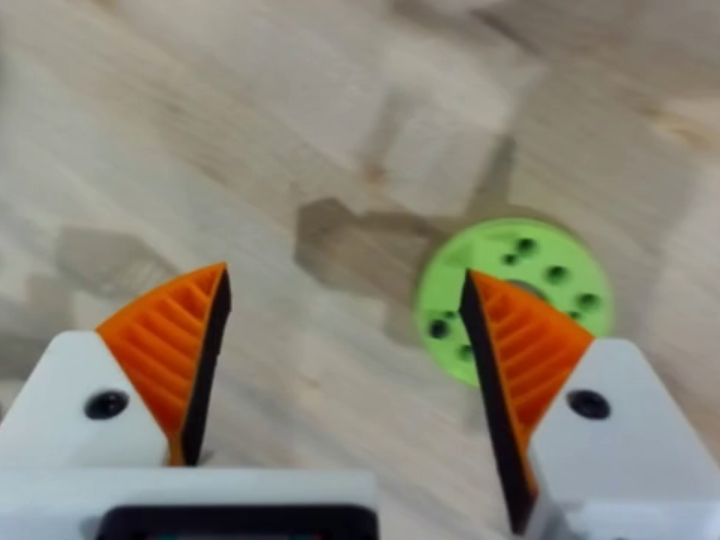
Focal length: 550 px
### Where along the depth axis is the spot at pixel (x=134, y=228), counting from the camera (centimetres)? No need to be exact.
24 centimetres

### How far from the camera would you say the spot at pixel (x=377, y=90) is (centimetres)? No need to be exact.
23 centimetres

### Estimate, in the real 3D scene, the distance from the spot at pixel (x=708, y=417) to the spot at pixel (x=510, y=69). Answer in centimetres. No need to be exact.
24 centimetres

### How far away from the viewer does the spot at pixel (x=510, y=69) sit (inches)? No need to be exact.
9 inches

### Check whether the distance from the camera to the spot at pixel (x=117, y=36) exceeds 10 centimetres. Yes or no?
yes

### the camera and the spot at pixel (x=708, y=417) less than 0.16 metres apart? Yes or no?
no

